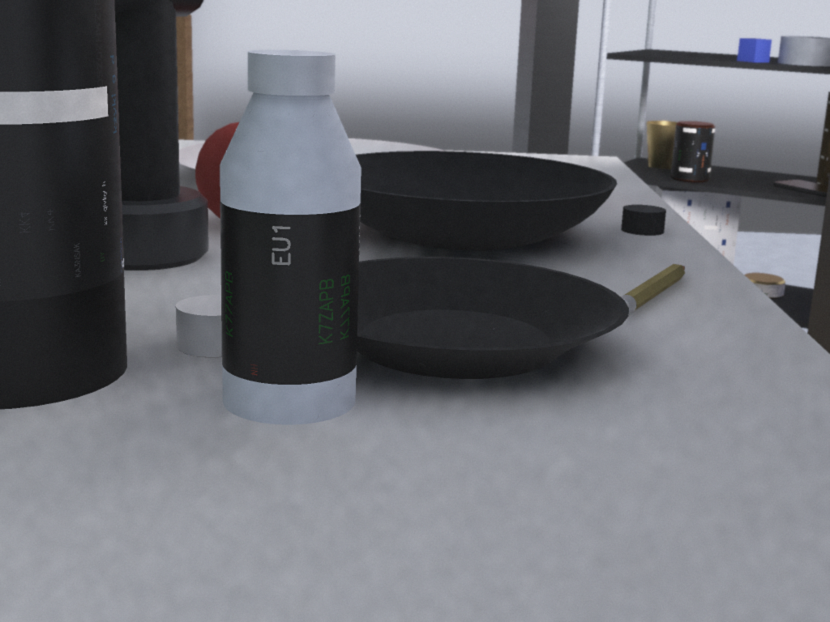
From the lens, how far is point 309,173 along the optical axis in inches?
14.77

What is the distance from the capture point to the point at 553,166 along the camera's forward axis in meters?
0.759

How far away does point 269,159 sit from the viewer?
1.230ft

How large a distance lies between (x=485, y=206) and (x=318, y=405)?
24.1cm

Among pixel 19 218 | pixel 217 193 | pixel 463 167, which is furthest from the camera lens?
pixel 463 167

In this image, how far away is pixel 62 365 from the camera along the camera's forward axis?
0.408 meters

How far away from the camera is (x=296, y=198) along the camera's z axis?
14.80 inches

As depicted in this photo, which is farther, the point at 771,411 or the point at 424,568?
the point at 771,411

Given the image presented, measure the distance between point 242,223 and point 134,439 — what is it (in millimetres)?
82

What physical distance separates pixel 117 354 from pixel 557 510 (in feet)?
0.616

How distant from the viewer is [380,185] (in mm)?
755

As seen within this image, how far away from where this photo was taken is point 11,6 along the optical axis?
0.367m

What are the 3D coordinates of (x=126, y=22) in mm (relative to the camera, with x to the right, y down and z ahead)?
(-146, -146, 571)

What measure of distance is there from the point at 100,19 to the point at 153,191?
20.8 cm

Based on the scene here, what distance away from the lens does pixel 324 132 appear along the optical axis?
0.381 metres

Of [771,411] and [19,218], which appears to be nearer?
[19,218]

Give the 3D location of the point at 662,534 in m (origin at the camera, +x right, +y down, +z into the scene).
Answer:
(0.072, 0.065, 0.328)
